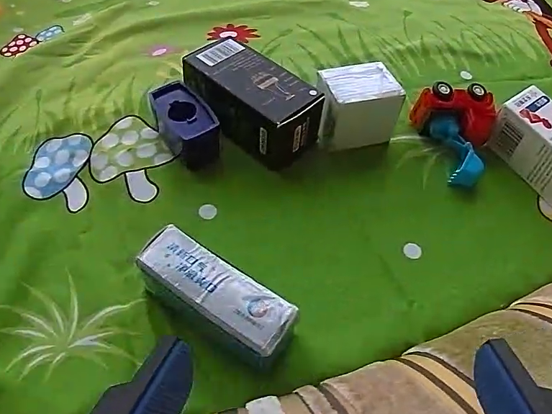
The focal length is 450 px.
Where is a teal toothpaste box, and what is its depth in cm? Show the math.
Location: (217, 294)
Opposite edges: (198, 321), (234, 268)
Apparent span = √((234 - 198)² + (321 - 268)²) = 64 px
True span ≈ 2.7 cm
Distance = focal length × true span / apparent span = 450 × 2.7 / 64 = 19.0 cm
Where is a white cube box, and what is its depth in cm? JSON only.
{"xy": [361, 102], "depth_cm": 24.0}
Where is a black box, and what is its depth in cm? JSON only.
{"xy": [253, 102], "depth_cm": 22.9}
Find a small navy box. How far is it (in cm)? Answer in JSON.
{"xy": [186, 122], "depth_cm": 23.5}
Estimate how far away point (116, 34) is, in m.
0.32
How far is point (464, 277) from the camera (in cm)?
23.2
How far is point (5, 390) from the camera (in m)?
0.15
